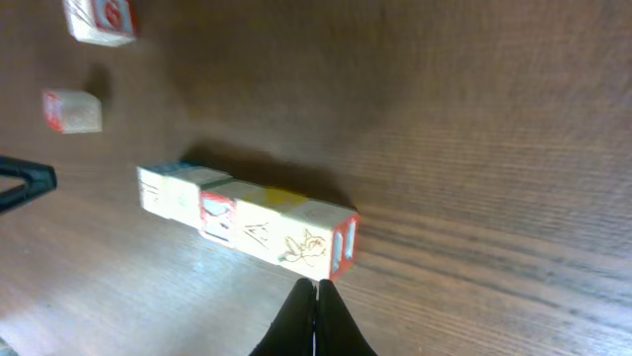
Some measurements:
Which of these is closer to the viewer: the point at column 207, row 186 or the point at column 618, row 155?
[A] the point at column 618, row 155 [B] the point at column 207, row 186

A

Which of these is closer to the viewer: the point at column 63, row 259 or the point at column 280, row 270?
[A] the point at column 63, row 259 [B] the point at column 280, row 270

B

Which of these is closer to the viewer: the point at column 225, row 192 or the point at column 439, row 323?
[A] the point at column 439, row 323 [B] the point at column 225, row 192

A

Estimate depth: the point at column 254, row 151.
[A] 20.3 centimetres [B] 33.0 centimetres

A

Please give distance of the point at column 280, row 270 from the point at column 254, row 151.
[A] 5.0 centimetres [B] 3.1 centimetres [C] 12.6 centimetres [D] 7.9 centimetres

D

